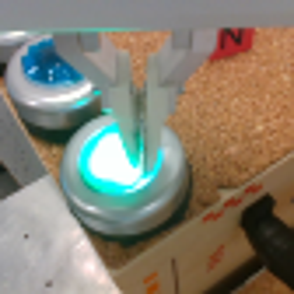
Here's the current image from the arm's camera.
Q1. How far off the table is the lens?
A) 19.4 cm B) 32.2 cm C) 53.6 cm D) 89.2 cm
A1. A) 19.4 cm

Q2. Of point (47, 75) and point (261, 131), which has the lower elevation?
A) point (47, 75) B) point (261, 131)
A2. B) point (261, 131)

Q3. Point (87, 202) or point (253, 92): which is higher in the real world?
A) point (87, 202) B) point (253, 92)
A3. A) point (87, 202)

